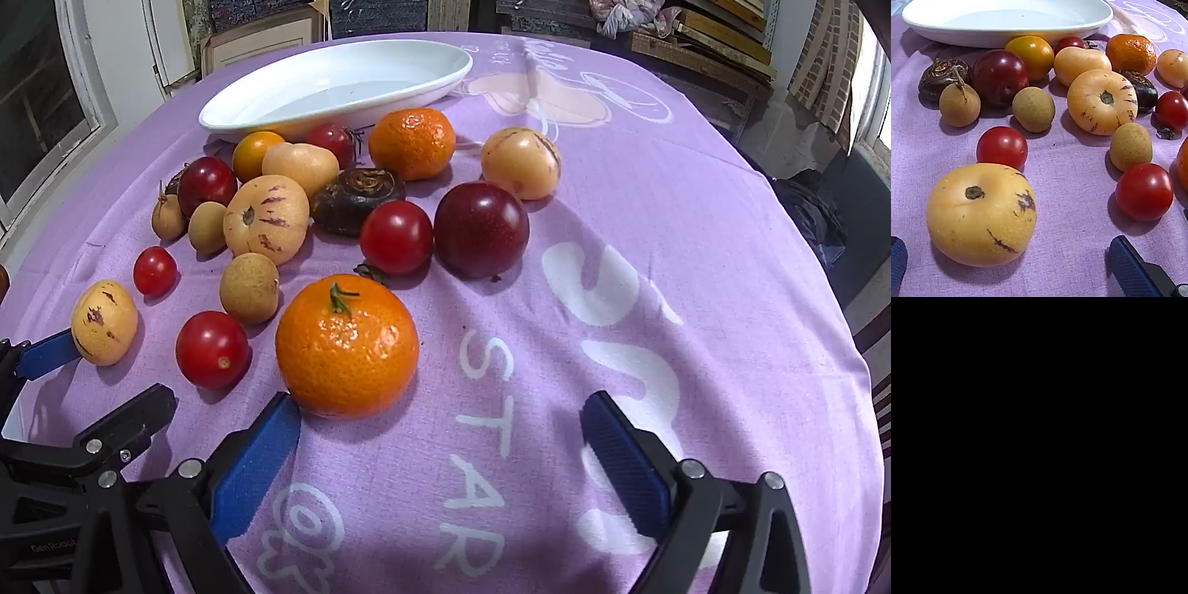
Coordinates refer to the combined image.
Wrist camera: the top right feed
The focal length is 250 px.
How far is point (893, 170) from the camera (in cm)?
13.8
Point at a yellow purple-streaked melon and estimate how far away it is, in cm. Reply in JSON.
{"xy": [981, 215], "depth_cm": 8.5}
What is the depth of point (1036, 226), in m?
0.121
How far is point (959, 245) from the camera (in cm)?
8.5
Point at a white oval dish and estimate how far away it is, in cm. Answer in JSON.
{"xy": [1007, 14], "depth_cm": 28.4}
